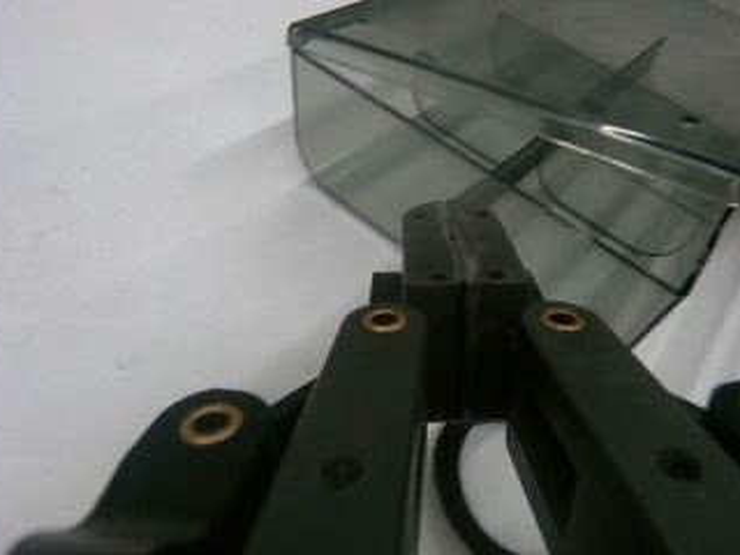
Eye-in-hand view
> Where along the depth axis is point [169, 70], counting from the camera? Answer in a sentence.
In this image, the depth of point [169, 70] is roughly 207 mm.
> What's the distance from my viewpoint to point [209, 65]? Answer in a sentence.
From the lens, point [209, 65] is about 213 mm away.
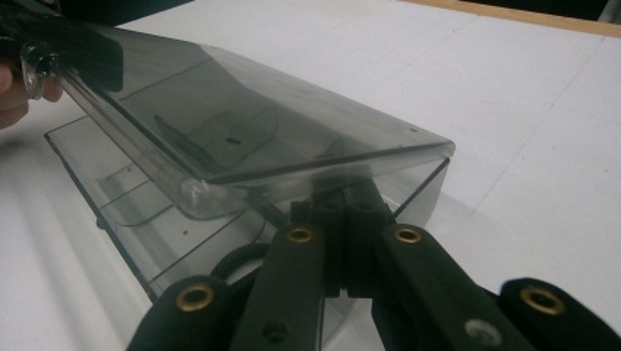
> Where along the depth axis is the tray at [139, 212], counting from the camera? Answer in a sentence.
In this image, the depth of the tray at [139, 212] is roughly 187 mm.
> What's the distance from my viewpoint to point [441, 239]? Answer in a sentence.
From the lens, point [441, 239] is about 159 mm away.
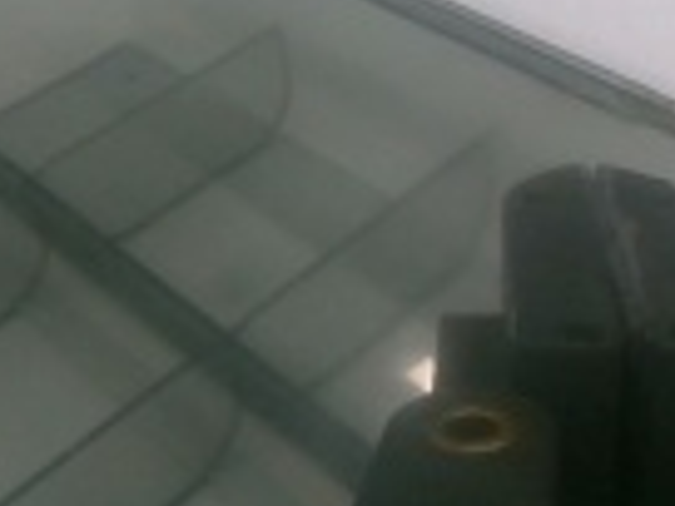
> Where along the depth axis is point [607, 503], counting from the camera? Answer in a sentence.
In this image, the depth of point [607, 503] is roughly 78 mm.
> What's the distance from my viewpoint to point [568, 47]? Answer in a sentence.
From the lens, point [568, 47] is about 246 mm away.
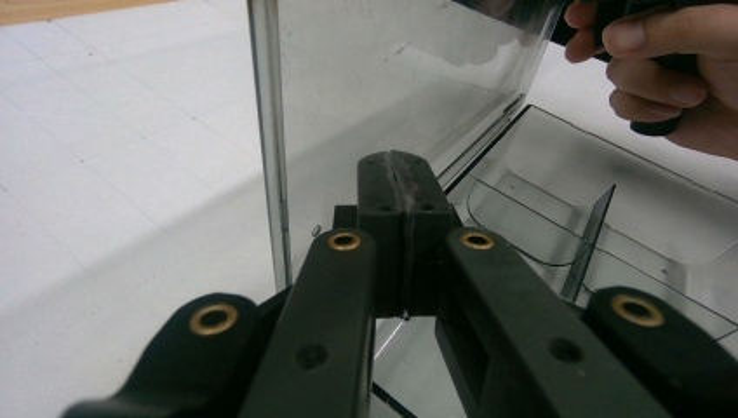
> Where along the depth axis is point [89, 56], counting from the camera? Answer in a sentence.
In this image, the depth of point [89, 56] is roughly 243 mm.
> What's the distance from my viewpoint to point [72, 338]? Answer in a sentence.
From the lens, point [72, 338] is about 124 mm away.
